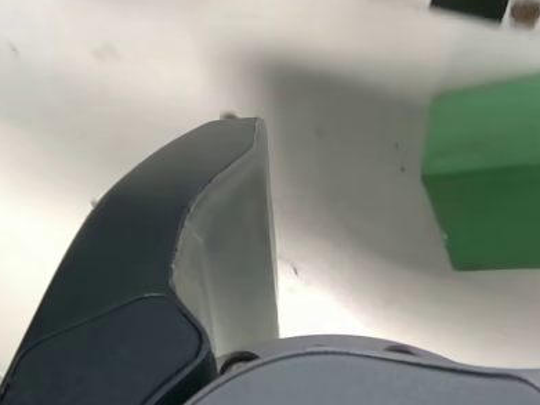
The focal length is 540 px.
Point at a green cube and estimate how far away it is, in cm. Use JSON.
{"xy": [510, 159], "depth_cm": 13.2}
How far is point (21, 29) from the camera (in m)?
0.203
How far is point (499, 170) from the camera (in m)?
0.133
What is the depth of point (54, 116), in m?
0.230
